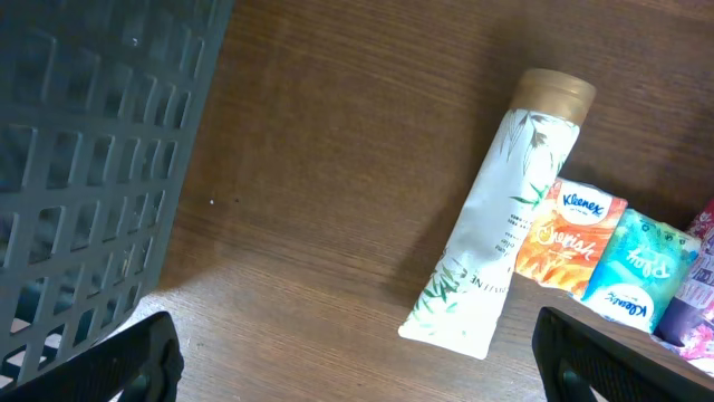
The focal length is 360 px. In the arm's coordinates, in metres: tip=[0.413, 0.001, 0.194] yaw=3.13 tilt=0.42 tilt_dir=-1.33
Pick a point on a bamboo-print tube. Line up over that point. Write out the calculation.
Bamboo-print tube: at (503, 212)
Where the gripper would land: (383, 231)
Gap right in the picture ~ 0.083 m
Gap up in the picture ~ 0.019 m
Picture right, in the arm's axes = (cos(yaw), sin(yaw)) = (cos(3.13), sin(3.13)) = (-1.000, 0.012)
Picture up, in the arm's axes = (-sin(yaw), cos(yaw)) = (-0.012, -1.000)
Move = gap right * picture right + gap up * picture up = 0.083 * (-1.000, 0.012) + 0.019 * (-0.012, -1.000) = (-0.083, -0.018) m
Goal = tip + move = (0.413, 0.001) + (-0.083, -0.018) = (0.330, -0.017) m
Distance to move = sqrt((-0.083)**2 + (-0.018)**2) = 0.085 m
Lined up to begin with (within 0.02 m)? 0.085 >= 0.02, so no
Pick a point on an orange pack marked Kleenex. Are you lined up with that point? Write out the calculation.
Orange pack marked Kleenex: at (575, 233)
Where the gripper would land: (383, 231)
Gap right in the picture ~ 0.136 m
Gap up in the picture ~ 0.005 m
Picture right, in the arm's axes = (cos(yaw), sin(yaw)) = (cos(3.13), sin(3.13)) = (-1.000, 0.012)
Picture up, in the arm's axes = (-sin(yaw), cos(yaw)) = (-0.012, -1.000)
Move = gap right * picture right + gap up * picture up = 0.136 * (-1.000, 0.012) + 0.005 * (-0.012, -1.000) = (-0.136, -0.003) m
Goal = tip + move = (0.413, 0.001) + (-0.136, -0.003) = (0.277, -0.002) m
Distance to move = sqrt((-0.136)**2 + (-0.003)**2) = 0.136 m
Lined up (within 0.02 m)? 0.136 >= 0.02, so no
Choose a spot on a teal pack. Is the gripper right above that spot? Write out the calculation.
Teal pack: at (640, 268)
Where the gripper would land: (383, 231)
Gap right in the picture ~ 0.177 m
Gap up in the picture ~ -0.018 m
Picture right, in the arm's axes = (cos(yaw), sin(yaw)) = (cos(3.13), sin(3.13)) = (-1.000, 0.012)
Picture up, in the arm's axes = (-sin(yaw), cos(yaw)) = (-0.012, -1.000)
Move = gap right * picture right + gap up * picture up = 0.177 * (-1.000, 0.012) + (-0.018) * (-0.012, -1.000) = (-0.177, 0.020) m
Goal = tip + move = (0.413, 0.001) + (-0.177, 0.020) = (0.236, 0.021) m
Distance to move = sqrt((-0.177)**2 + 0.020**2) = 0.178 m
Lined up (within 0.02 m)? 0.178 >= 0.02, so no
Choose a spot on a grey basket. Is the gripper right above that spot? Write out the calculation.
Grey basket: at (90, 168)
Where the gripper would land: (383, 231)
Gap right in the picture ~ -0.147 m
Gap up in the picture ~ 0.044 m
Picture right, in the arm's axes = (cos(yaw), sin(yaw)) = (cos(3.13), sin(3.13)) = (-1.000, 0.012)
Picture up, in the arm's axes = (-sin(yaw), cos(yaw)) = (-0.012, -1.000)
Move = gap right * picture right + gap up * picture up = -0.147 * (-1.000, 0.012) + 0.044 * (-0.012, -1.000) = (0.146, -0.046) m
Goal = tip + move = (0.413, 0.001) + (0.146, -0.046) = (0.559, -0.045) m
Distance to move = sqrt(0.146**2 + (-0.046)**2) = 0.153 m
Lined up (within 0.02 m)? 0.153 >= 0.02, so no
